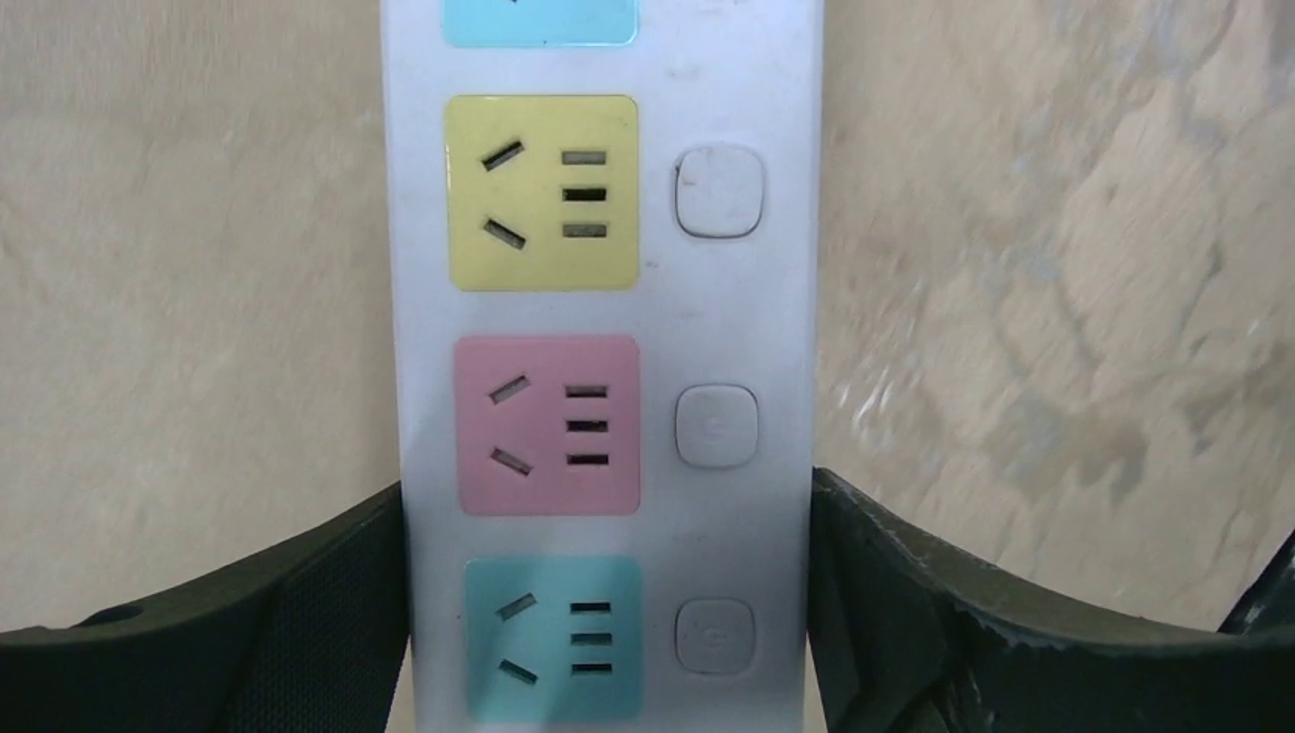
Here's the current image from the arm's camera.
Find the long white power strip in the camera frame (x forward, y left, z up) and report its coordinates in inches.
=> (4.4, 0.3, 1.7)
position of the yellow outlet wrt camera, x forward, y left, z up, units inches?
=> (4.4, 0.8, 1.5)
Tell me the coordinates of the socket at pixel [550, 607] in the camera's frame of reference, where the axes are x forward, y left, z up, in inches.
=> (4.9, 0.8, -1.7)
